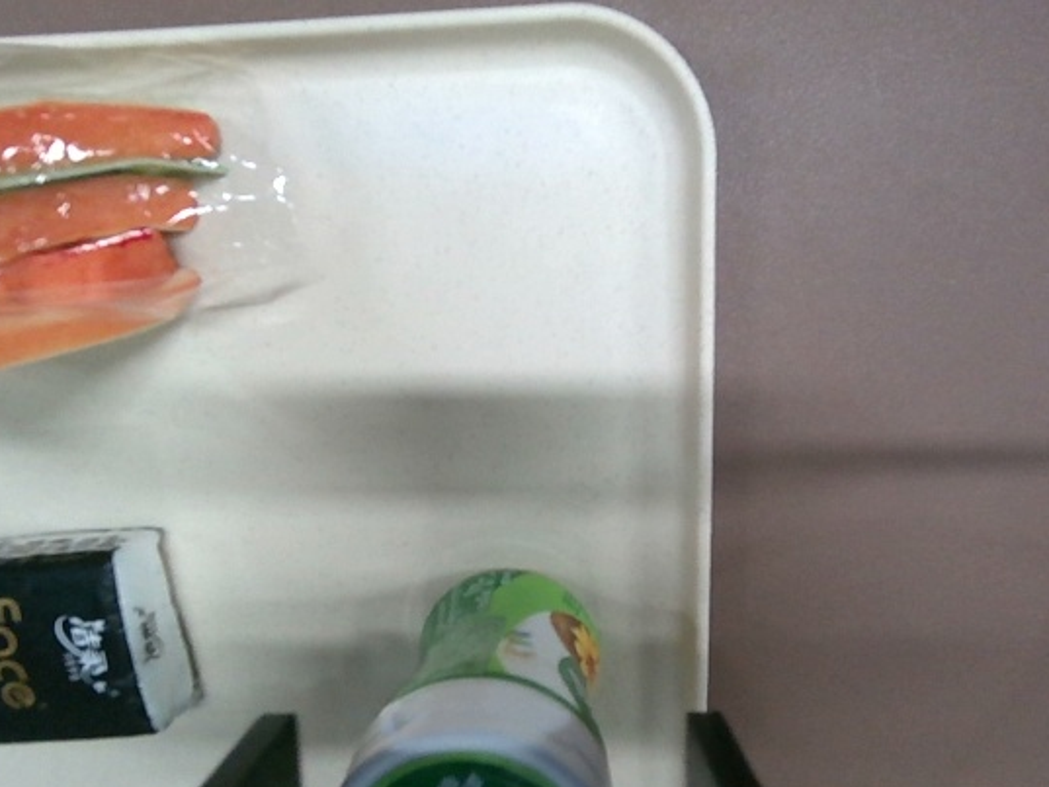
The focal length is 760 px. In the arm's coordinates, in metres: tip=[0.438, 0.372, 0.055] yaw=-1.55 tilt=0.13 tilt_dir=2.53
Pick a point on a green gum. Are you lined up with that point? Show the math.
Green gum: at (479, 784)
Where the gripper would land: (498, 728)
Gap right in the image ≈ -0.001 m
Gap up in the image ≈ 0.002 m
Image right, in the arm's axes = (cos(yaw), sin(yaw)) = (cos(-1.55), sin(-1.55)) = (0.021, -1.000)
Image up, in the arm's axes = (-sin(yaw), cos(yaw)) = (1.000, 0.021)
Move = gap right × image right + gap up × image up = -0.001 × (0.021, -1.000) + 0.002 × (1.000, 0.021) = (0.002, 0.001) m
New position = tip + move = (0.438, 0.372) + (0.002, 0.001) = (0.440, 0.373) m
Length of the move = √(0.002² + 0.001²) = 0.002 m
Lined up (within 0.02 m)? 0.002 < 0.02, so yes
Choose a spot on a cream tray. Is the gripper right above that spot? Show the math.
Cream tray: at (501, 293)
Where the gripper would land: (498, 728)
Gap right in the image ≈ -0.004 m
Gap up in the image ≈ 0.087 m
Image right, in the arm's axes = (cos(yaw), sin(yaw)) = (cos(-1.55), sin(-1.55)) = (0.021, -1.000)
Image up, in the arm's axes = (-sin(yaw), cos(yaw)) = (1.000, 0.021)
Move = gap right × image right + gap up × image up = -0.004 × (0.021, -1.000) + 0.087 × (1.000, 0.021) = (0.087, 0.006) m
New position = tip + move = (0.438, 0.372) + (0.087, 0.006) = (0.525, 0.378) m
Length of the move = √(0.087² + 0.006²) = 0.087 m
Lined up (within 0.02 m)? 0.087 ≥ 0.02, so no
